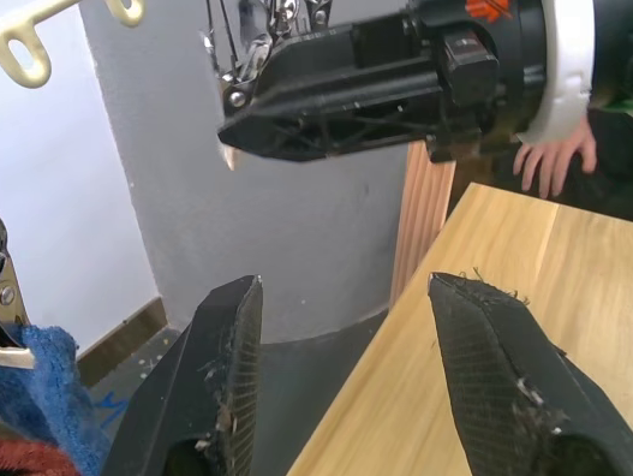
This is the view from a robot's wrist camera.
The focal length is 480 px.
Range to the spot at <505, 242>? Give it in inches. 17.7in
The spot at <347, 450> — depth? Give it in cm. 29.7cm
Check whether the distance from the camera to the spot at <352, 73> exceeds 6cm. yes
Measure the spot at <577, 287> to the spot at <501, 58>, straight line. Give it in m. 0.325m
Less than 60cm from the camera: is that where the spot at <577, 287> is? yes
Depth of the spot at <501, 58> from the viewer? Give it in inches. 5.2in
